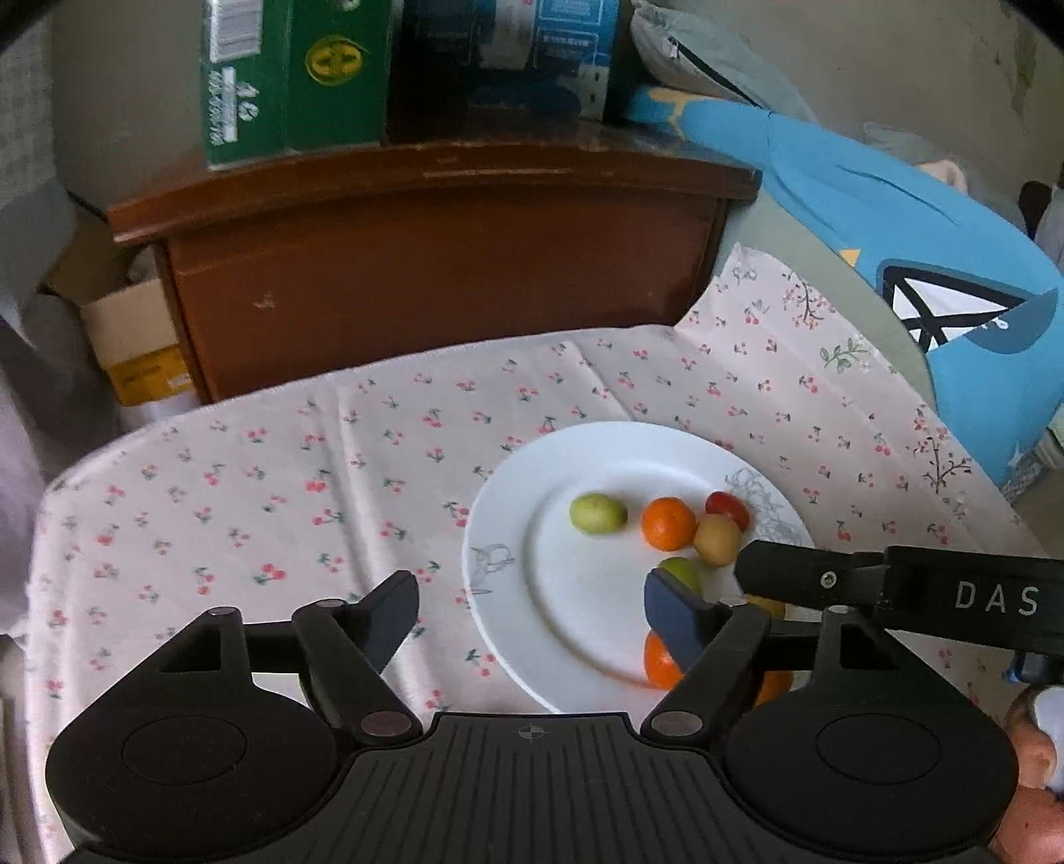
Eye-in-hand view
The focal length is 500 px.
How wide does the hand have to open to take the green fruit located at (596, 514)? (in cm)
Approximately 2.2 cm.

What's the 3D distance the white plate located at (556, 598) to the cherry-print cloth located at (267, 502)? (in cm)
About 17.5 cm.

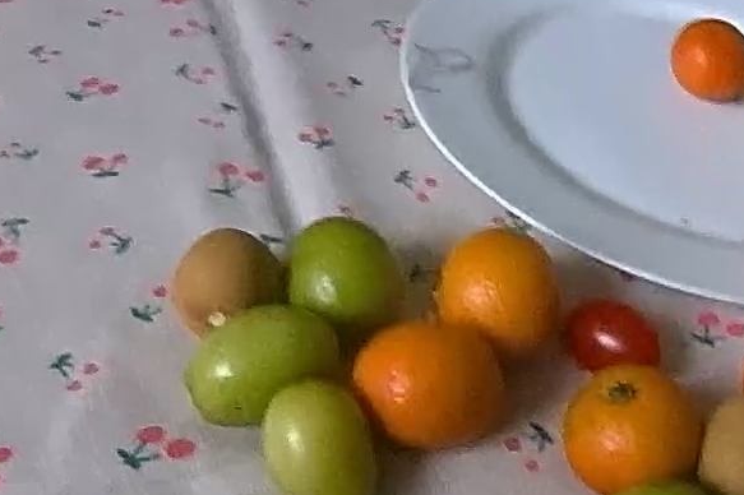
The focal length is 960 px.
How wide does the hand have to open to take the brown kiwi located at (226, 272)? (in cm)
Approximately 2.7 cm.

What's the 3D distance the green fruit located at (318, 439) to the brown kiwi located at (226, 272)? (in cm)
About 5.2 cm.

